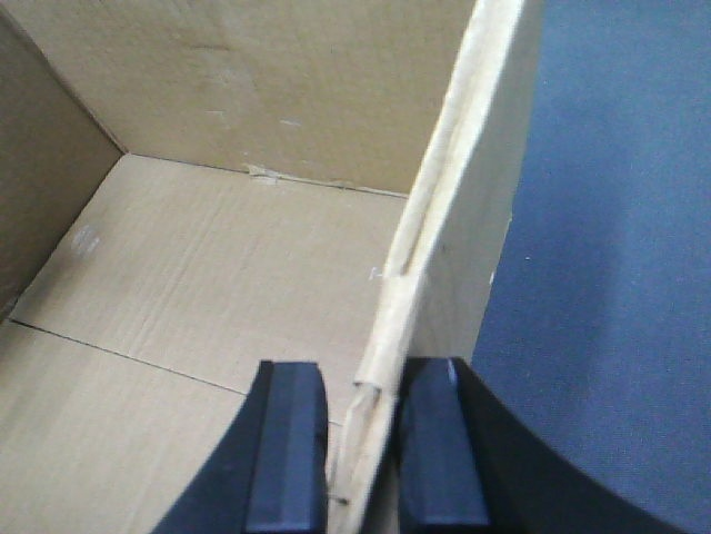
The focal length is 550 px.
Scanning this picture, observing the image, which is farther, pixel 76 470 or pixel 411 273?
pixel 76 470

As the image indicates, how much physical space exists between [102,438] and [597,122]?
53.3 cm

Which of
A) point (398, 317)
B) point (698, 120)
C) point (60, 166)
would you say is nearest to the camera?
point (398, 317)

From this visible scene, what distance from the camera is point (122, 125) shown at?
1.277 ft

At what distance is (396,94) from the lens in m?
0.276

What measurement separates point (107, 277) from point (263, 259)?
4.28 inches

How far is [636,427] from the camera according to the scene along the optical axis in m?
0.406

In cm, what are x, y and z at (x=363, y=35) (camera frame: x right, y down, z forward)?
(0.4, -9.7, 25.1)

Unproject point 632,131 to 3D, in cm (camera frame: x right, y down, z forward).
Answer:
(28.3, -11.9, 56.4)

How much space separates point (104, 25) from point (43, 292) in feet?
0.600

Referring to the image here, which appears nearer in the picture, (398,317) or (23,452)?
(398,317)

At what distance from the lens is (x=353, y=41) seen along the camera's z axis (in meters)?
0.256

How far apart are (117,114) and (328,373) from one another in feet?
0.755

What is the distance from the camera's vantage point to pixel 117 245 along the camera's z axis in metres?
0.381

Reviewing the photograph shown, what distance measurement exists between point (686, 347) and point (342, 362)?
29.2 centimetres

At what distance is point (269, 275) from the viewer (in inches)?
13.55

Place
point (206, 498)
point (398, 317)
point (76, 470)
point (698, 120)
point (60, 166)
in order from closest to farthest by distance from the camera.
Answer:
point (206, 498), point (398, 317), point (76, 470), point (60, 166), point (698, 120)

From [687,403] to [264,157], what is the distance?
0.352 metres

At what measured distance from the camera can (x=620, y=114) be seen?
1.908ft

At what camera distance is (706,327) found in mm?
436

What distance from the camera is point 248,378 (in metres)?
0.312

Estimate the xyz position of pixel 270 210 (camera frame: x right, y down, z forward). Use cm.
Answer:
(-5.7, -2.5, 37.0)

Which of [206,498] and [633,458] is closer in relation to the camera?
[206,498]
